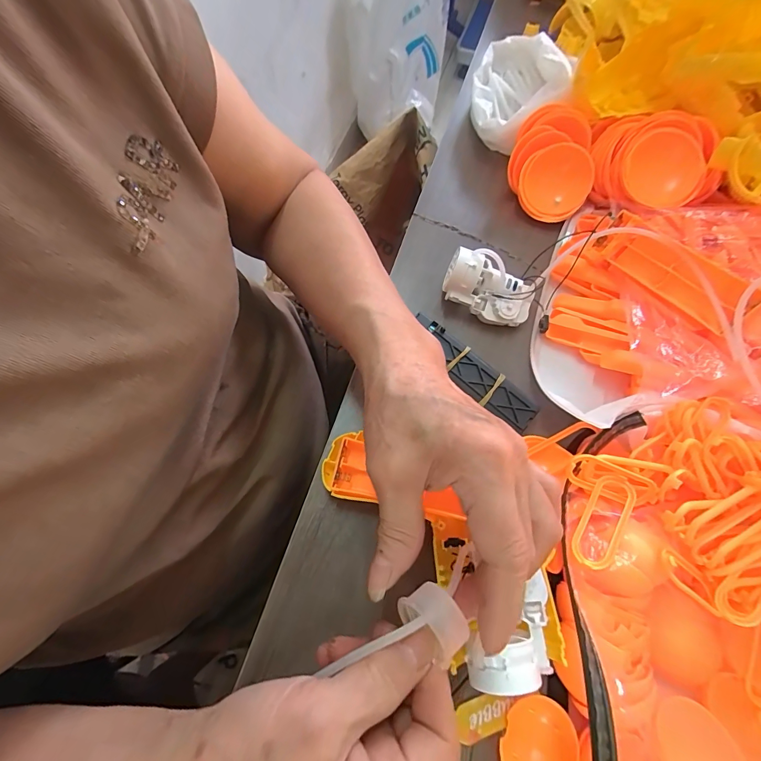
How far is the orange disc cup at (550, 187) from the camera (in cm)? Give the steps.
Endpoints: (555, 143), (555, 222)
Actual size ~ 7.0 cm
Size in pixels = 222 - 143 = 79 px
Focal length ~ 380 px
Depth = focal length * actual size / size in pixels = 380 * 7.0 / 79 = 33.7 cm
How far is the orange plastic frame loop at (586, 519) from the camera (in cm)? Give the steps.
Endpoints: (620, 481), (585, 565)
Actual size ~ 5.1 cm
Size in pixels = sqrt((620 - 585)**2 + (565 - 481)**2) = 91 px
Depth = focal length * actual size / size in pixels = 380 * 5.1 / 91 = 21.3 cm
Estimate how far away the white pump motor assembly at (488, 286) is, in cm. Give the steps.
Endpoints: (449, 264), (528, 313)
Actual size ~ 7.3 cm
Size in pixels = sqrt((528 - 449)**2 + (313 - 264)**2) = 93 px
Depth = focal length * actual size / size in pixels = 380 * 7.3 / 93 = 29.8 cm
